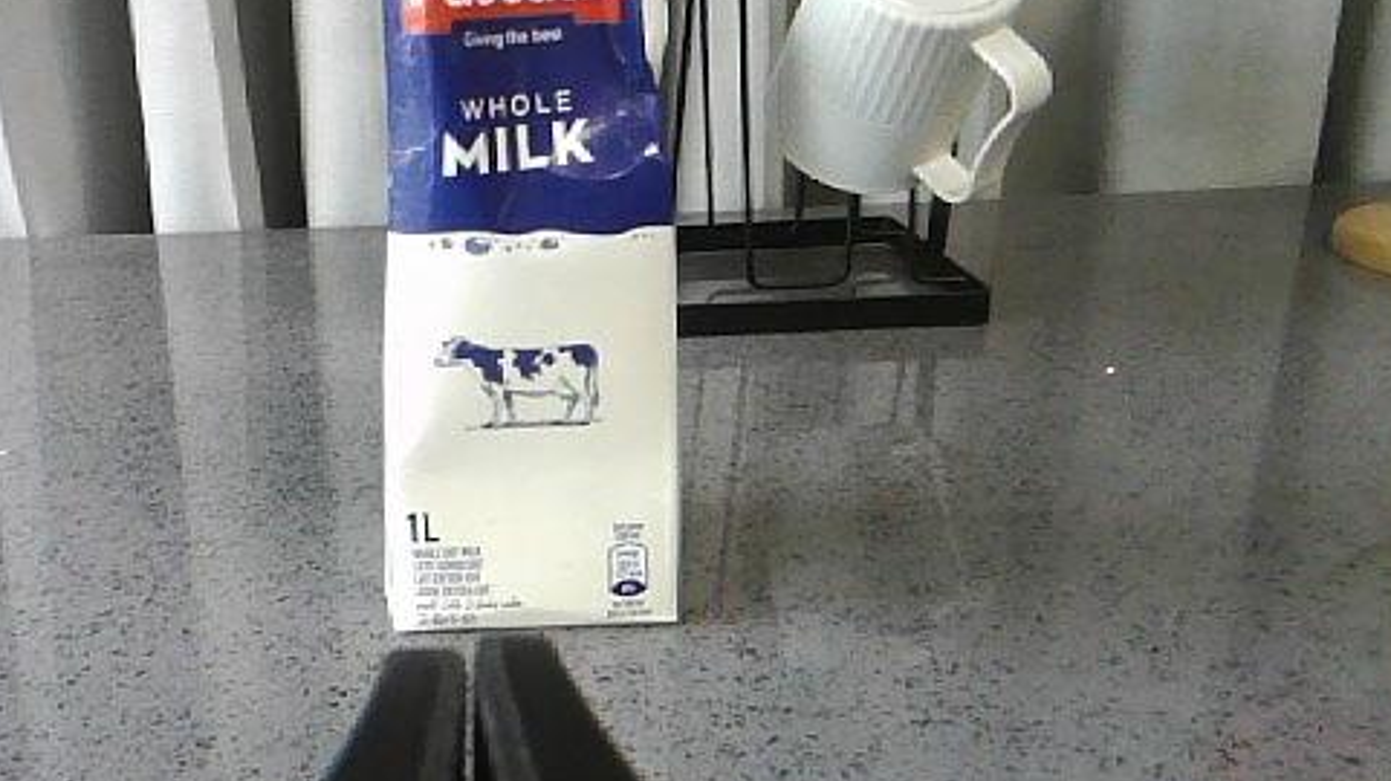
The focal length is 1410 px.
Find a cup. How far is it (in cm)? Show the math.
Location: (897, 44)
Edge pixels: (799, 6), (1049, 90)
Apparent size = √((1049 - 799)² + (90 - 6)²) = 264 px
Physical size ≈ 9.6 cm
Distance from the camera = focal length × physical size / apparent size = 1410 × 9.6 / 264 = 51.3 cm
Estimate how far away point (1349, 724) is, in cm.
31.7
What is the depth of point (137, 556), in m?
0.410
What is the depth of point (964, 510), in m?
0.420
